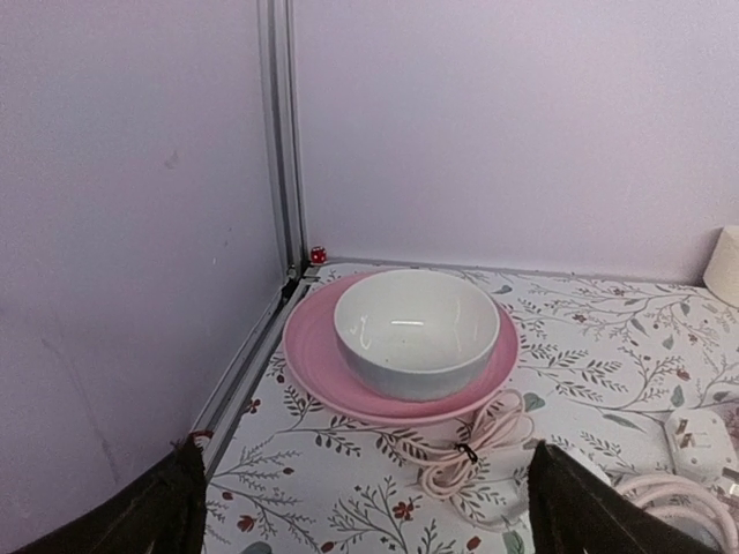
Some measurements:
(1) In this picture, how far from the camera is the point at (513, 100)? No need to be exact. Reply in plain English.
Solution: The distance between the lens and the point at (513, 100) is 15 inches.
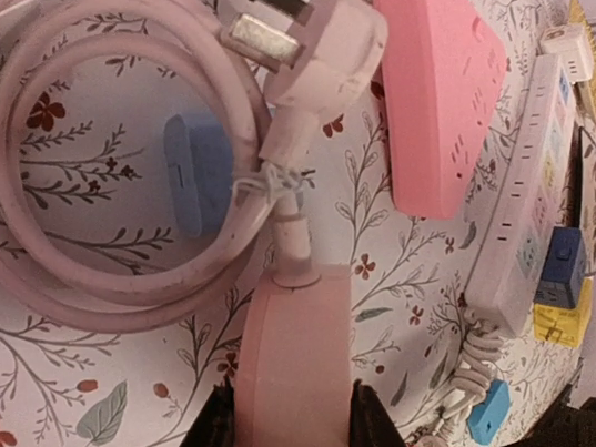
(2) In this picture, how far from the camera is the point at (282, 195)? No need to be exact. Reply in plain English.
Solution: The distance between the lens and the point at (282, 195) is 4 inches.
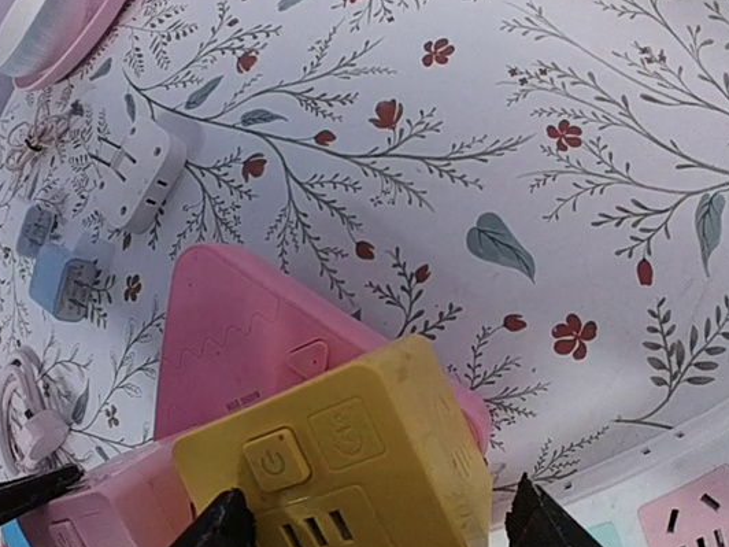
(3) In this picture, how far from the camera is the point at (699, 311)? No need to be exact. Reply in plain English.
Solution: The distance between the lens and the point at (699, 311) is 6 inches.
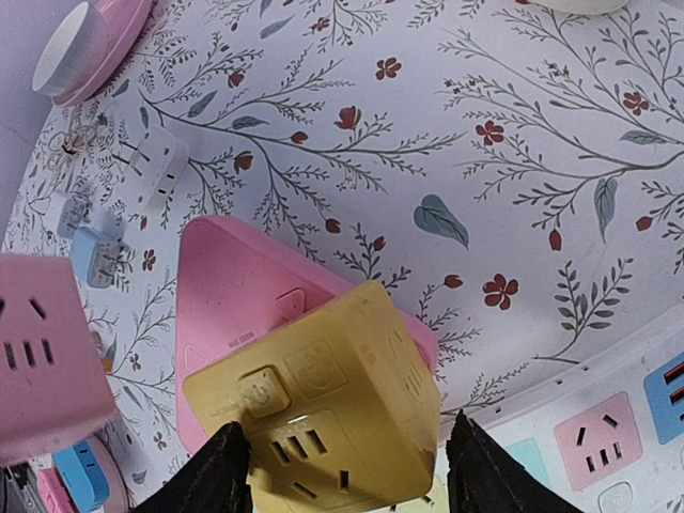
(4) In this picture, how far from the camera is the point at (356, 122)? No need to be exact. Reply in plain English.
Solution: The distance between the lens and the point at (356, 122) is 8 inches.
